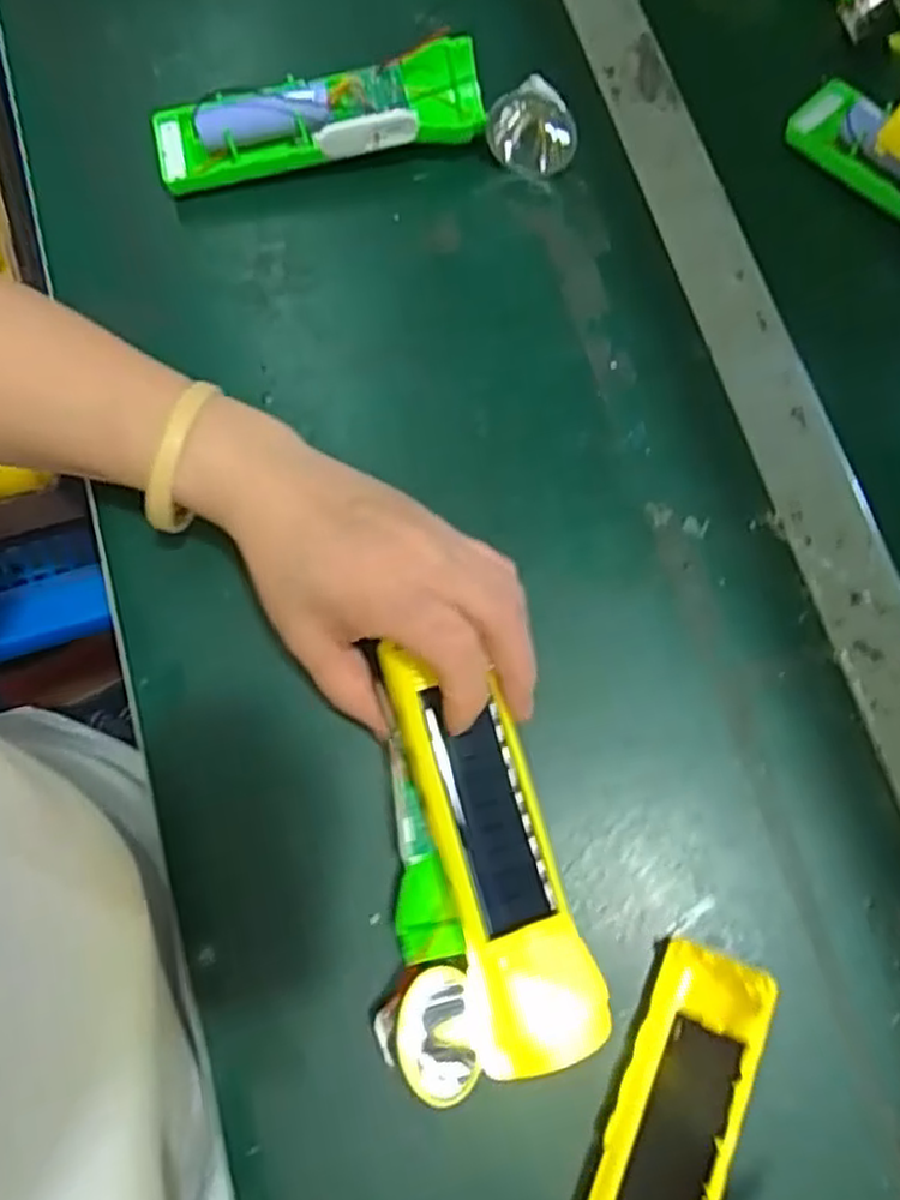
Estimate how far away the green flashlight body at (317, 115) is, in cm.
42.5
